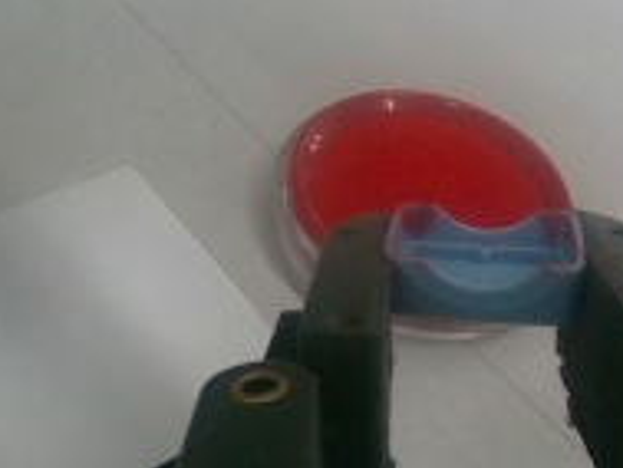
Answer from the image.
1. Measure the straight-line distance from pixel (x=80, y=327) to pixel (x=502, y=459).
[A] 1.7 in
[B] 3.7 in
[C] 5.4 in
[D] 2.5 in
B
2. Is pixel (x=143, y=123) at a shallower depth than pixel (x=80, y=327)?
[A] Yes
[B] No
B
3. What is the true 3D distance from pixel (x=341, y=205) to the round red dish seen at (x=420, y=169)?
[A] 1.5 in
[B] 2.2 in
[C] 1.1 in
C
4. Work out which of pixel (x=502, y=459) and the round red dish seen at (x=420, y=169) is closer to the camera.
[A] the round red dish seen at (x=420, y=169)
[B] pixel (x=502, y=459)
B
